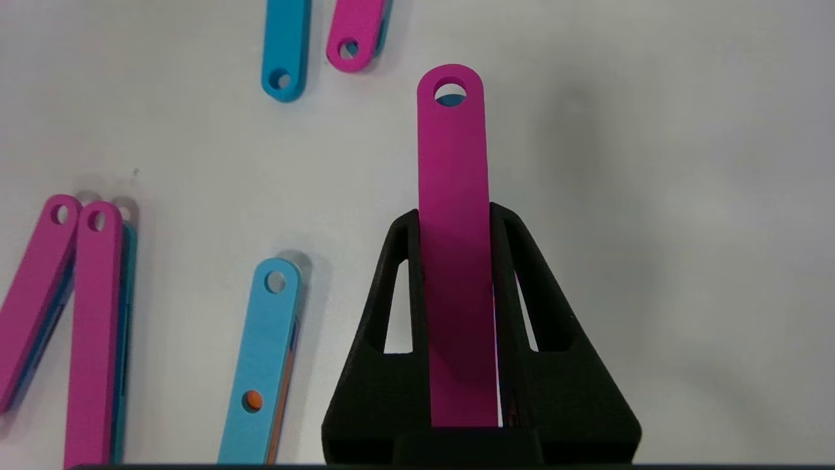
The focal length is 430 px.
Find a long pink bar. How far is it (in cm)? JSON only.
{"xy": [50, 249], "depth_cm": 19.1}
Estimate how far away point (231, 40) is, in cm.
19.6
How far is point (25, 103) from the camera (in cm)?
21.2
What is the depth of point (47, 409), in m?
0.200
